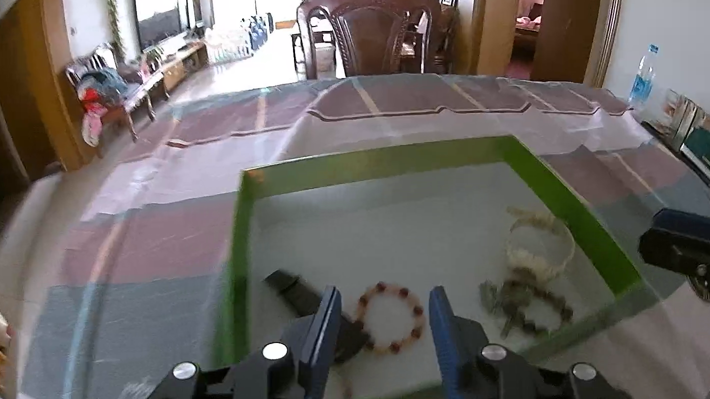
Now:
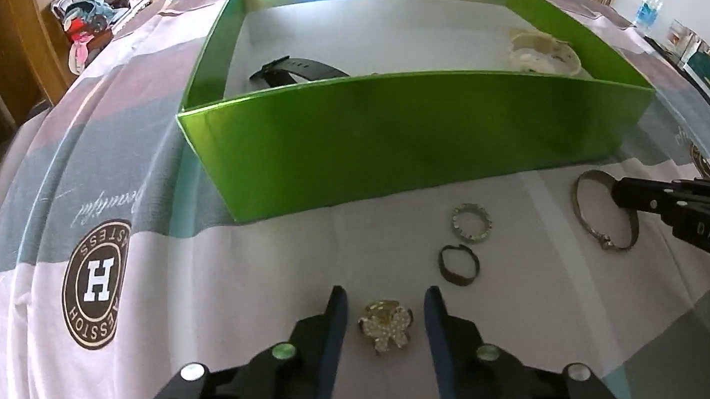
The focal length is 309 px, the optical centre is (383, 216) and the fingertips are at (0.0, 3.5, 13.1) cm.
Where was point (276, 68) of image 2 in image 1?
[293, 291]
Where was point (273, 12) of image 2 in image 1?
[279, 198]
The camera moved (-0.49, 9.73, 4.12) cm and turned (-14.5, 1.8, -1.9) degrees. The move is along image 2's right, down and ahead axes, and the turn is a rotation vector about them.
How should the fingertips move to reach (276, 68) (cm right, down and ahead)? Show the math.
Match in image 1: (293, 291)
Lens distortion: too large to triangulate
Depth by eye ≈ 17.5 cm
Right of the camera ≈ -7.0 cm
Down from the camera ≈ -9.6 cm
Offset = (right, down, depth) - fingertips = (-7.0, -9.6, 17.5) - (0.0, 3.5, 13.1) = (-7.0, -13.1, 4.4) cm
Between the fingers? no
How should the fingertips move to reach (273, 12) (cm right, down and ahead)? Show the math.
Match in image 1: (279, 198)
Lens distortion: too large to triangulate
Depth by eye ≈ 22.2 cm
Right of the camera ≈ -10.0 cm
Down from the camera ≈ -18.6 cm
Offset = (right, down, depth) - fingertips = (-10.0, -18.6, 22.2) - (0.0, 3.5, 13.1) = (-10.0, -22.1, 9.1) cm
Between the fingers? no
